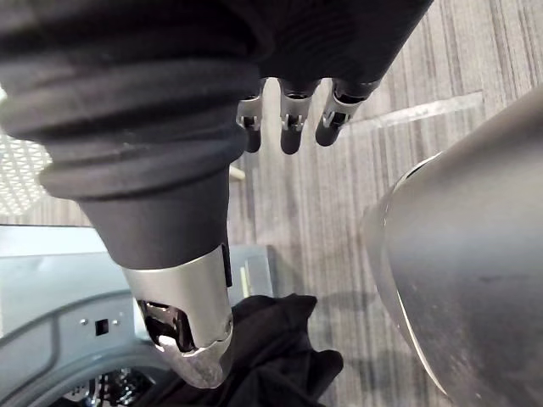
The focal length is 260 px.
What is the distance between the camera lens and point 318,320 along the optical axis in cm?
60.6

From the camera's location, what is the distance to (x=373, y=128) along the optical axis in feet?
1.893

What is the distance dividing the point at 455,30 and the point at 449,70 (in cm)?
8.5

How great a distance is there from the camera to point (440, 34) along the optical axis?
1.728 ft

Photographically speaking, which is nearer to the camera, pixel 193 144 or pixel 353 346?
pixel 193 144

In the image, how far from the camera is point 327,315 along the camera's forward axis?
0.598m

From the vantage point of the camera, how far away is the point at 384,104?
570 millimetres

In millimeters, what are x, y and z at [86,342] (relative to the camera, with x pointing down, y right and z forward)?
(135, -186, 263)

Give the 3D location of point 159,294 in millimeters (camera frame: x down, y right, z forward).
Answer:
(20, -26, 63)

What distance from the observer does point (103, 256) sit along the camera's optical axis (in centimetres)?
29.3

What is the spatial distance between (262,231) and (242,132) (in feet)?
2.104

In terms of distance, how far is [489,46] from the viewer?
485 mm

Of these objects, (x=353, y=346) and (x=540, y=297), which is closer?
(x=540, y=297)

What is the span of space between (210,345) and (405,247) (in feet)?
0.427

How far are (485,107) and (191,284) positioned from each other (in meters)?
0.644

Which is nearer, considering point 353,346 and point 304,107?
point 304,107

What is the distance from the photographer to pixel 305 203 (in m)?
0.645

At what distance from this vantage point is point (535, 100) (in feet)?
0.358

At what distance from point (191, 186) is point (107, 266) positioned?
0.300 m

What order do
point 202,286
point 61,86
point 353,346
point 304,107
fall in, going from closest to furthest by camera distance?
point 61,86
point 202,286
point 304,107
point 353,346

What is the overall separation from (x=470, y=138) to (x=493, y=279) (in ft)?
0.256

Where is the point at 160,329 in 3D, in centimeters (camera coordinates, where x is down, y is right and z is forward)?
(3.2, -2.9, 6.9)

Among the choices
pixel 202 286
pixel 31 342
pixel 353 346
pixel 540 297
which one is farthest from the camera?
pixel 353 346
